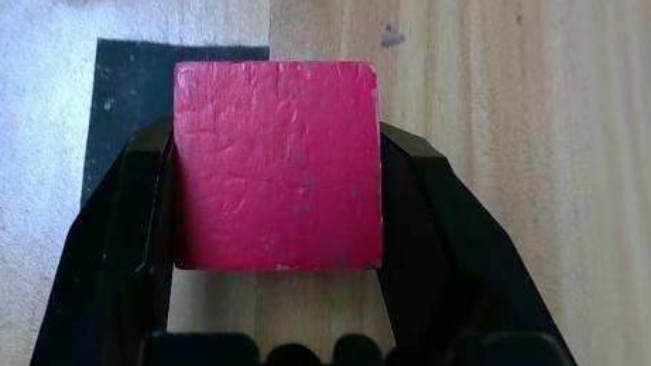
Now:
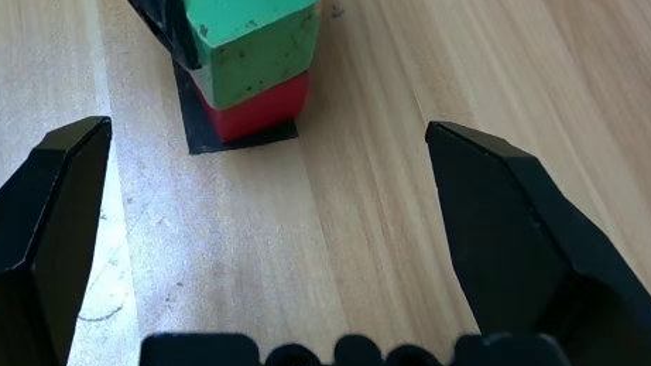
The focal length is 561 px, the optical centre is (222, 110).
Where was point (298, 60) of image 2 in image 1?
moved
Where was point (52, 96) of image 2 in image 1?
out of view
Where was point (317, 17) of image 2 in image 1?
moved
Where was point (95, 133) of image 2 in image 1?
on the gripper
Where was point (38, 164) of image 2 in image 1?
on the gripper
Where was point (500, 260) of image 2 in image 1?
on the gripper
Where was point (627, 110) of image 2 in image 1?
out of view
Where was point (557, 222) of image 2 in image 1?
on the gripper
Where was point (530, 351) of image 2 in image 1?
on the gripper
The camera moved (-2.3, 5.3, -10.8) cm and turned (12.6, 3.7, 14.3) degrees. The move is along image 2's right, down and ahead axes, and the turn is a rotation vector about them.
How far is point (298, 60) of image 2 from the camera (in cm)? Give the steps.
Same point in image 1: it moved, so can't triangulate
Depth ~ 19.2 cm
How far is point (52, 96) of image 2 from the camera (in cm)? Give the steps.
Same point in image 1: out of view, so can't triangulate
Depth ~ 25.8 cm
